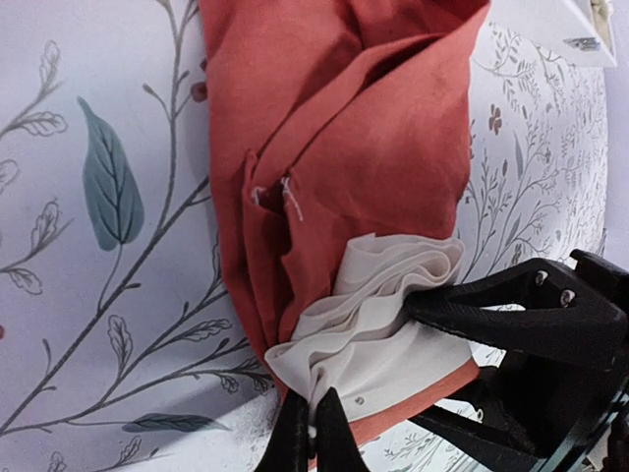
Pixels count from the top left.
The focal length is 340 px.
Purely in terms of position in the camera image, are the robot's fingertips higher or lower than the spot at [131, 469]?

higher

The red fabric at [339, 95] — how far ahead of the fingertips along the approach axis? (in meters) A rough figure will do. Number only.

0.02

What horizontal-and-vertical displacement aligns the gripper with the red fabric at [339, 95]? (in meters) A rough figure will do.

right by 0.01 and up by 0.08

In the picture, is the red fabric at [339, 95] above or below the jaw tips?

above

